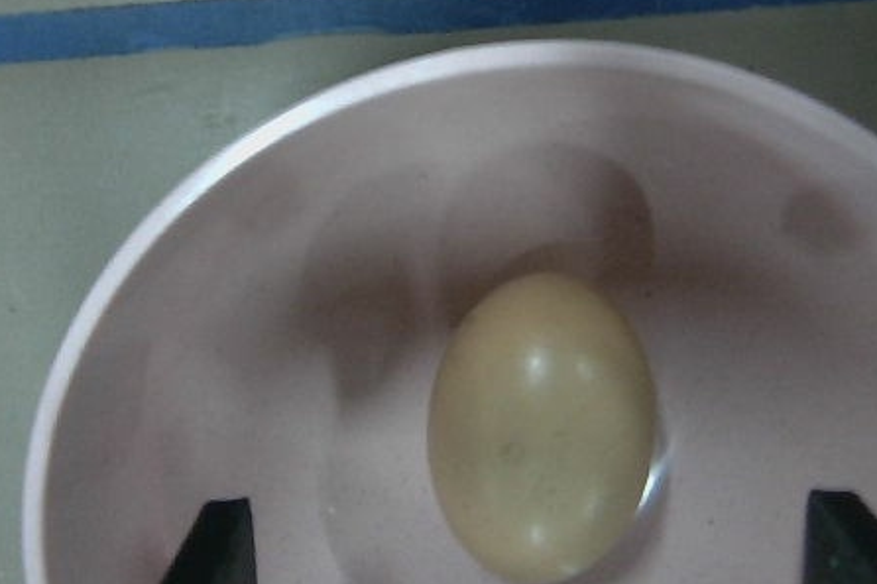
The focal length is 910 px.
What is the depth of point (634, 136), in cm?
16.1
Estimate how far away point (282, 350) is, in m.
0.181
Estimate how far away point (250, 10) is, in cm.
18.4
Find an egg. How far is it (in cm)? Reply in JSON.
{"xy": [545, 396], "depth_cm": 16.2}
